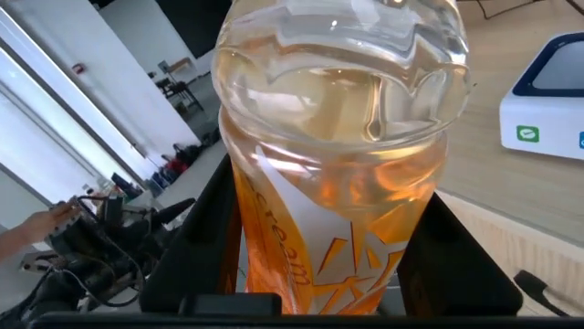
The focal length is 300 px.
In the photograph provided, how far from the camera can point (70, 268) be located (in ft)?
1.635

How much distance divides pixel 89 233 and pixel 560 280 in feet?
2.082

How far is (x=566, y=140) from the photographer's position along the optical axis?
0.813 feet

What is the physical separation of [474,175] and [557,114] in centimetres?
8.7

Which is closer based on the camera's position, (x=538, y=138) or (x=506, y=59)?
(x=538, y=138)

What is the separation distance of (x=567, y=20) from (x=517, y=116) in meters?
0.271

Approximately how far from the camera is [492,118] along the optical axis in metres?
0.347

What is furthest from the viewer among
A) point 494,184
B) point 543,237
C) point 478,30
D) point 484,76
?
point 478,30

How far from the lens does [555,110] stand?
242mm

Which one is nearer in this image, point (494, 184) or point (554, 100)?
point (554, 100)

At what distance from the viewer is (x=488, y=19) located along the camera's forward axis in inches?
20.99

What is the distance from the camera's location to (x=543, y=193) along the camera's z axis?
0.255m

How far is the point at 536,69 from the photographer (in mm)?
278

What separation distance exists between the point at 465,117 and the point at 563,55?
11.4cm

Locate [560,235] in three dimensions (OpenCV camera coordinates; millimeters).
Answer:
(207, 54, 227)

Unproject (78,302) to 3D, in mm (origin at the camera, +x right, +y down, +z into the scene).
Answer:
(-363, 234, 505)

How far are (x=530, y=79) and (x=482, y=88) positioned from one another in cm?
13.0

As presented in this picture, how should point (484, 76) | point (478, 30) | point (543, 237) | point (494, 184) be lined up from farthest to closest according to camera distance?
point (478, 30), point (484, 76), point (494, 184), point (543, 237)

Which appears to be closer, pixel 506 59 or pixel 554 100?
pixel 554 100

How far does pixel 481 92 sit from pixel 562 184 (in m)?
0.180

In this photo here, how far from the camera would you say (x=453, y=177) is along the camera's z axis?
31.9 centimetres

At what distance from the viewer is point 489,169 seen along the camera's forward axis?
30.2cm

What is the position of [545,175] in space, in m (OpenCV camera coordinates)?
(0.226, 0.009, 0.264)
